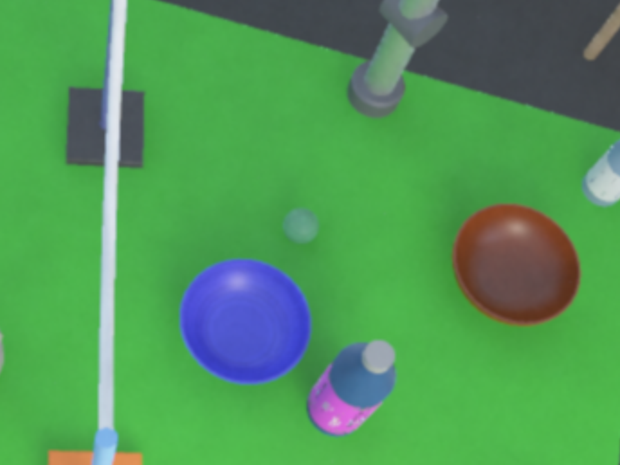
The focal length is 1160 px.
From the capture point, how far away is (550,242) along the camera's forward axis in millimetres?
1451

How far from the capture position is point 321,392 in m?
1.255

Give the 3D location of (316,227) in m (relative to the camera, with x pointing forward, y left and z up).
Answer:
(1.387, -0.007, 0.005)

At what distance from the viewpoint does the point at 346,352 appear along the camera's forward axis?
1.205 metres

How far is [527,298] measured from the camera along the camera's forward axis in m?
1.439

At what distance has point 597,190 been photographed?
1498mm

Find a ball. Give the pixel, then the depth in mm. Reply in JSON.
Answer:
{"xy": [301, 226], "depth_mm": 1376}

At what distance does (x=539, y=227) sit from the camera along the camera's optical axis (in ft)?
4.763

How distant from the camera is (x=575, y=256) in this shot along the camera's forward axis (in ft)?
4.672

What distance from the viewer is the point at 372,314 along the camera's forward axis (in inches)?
54.83

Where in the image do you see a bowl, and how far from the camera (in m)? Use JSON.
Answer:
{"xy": [516, 265], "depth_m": 1.456}
